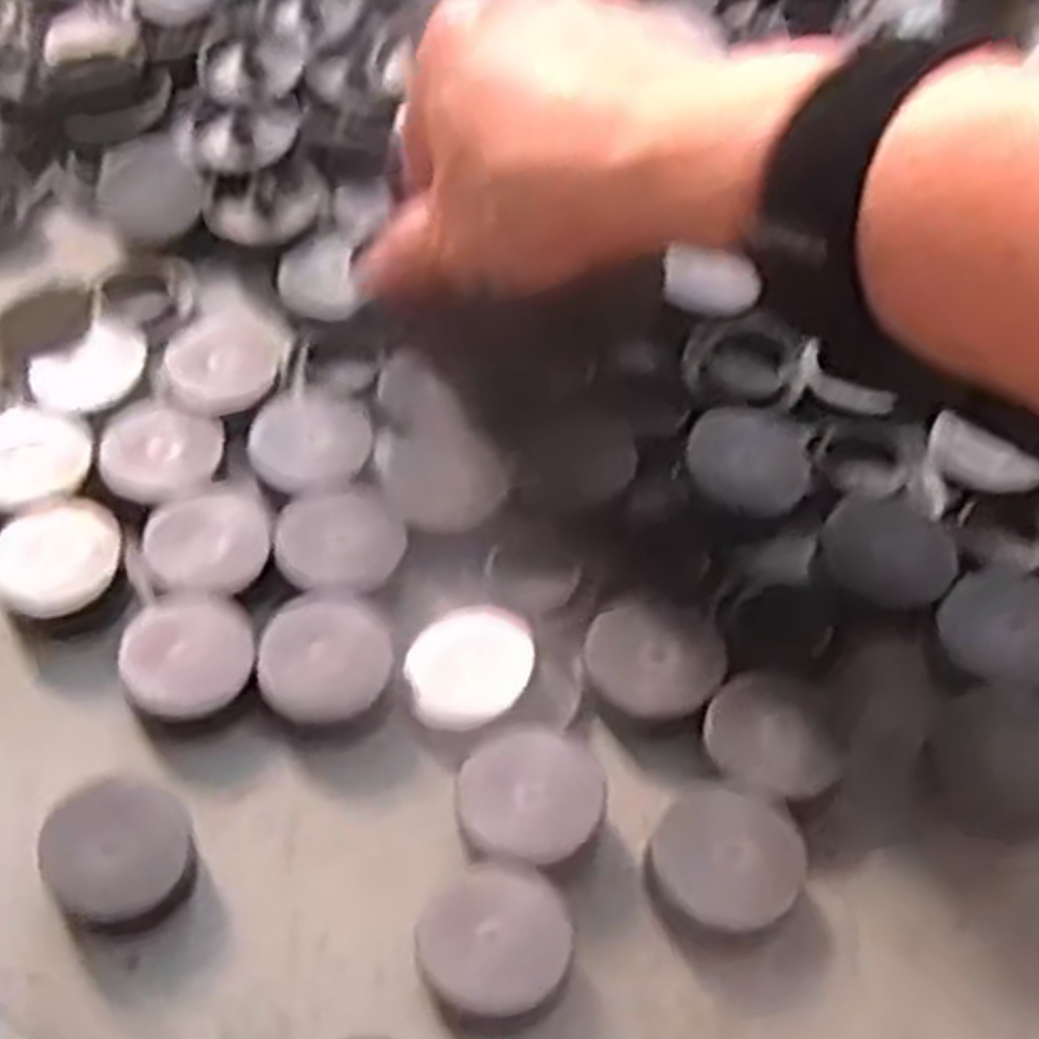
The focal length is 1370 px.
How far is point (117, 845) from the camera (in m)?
0.294
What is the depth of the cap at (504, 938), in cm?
29.1
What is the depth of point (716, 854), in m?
0.288
